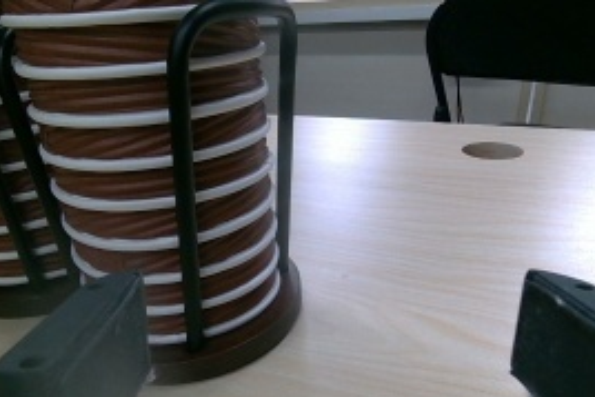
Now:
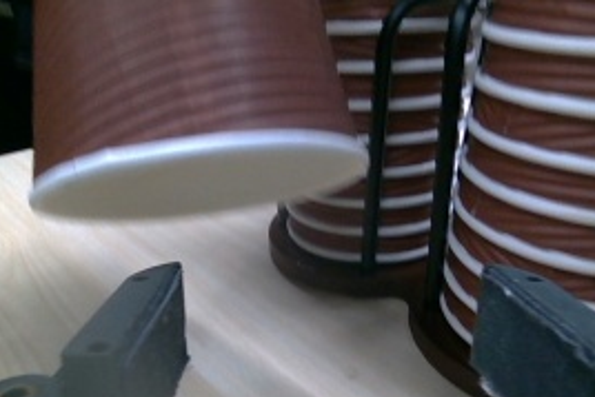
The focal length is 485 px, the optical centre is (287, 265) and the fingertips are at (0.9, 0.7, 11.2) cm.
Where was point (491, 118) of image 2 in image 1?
[56, 144]
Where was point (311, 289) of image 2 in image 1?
out of view
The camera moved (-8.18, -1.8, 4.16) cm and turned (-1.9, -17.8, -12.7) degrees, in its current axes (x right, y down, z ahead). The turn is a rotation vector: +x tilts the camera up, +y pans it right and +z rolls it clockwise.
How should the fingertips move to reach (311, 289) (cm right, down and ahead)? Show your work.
Match in image 1: out of view, so can't triangulate
Depth by eye ≈ 23.8 cm
Right of the camera = (x − centre x) × depth ÷ focal length = (311 − 287) × 23.8 ÷ 485 = 1.2 cm
Down from the camera = (y − centre y) × depth ÷ focal length = (289 − 265) × 23.8 ÷ 485 = 1.2 cm
Offset = (right, down, depth) − fingertips = (1.2, 1.2, 23.8) − (0.9, 0.7, 11.2) = (0.3, 0.5, 12.6) cm
Between the fingers? no
